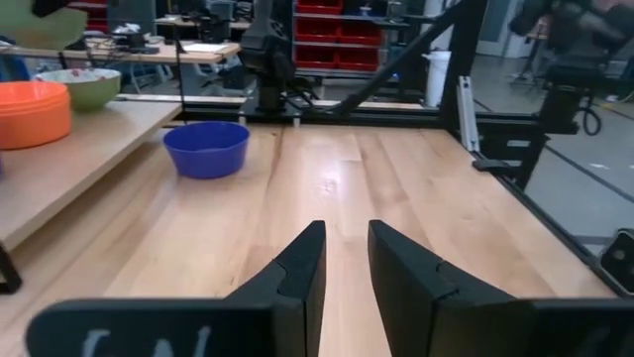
Determine whether the raised wooden ledge @ (99,134) is positioned farther from the camera than point (588,202).
Answer: no
How far is point (188,294) from me, looking through this camera?
Answer: about 27.0 cm
Please identify which of point (186,80) and point (421,305) is nearest the camera.
Answer: point (421,305)
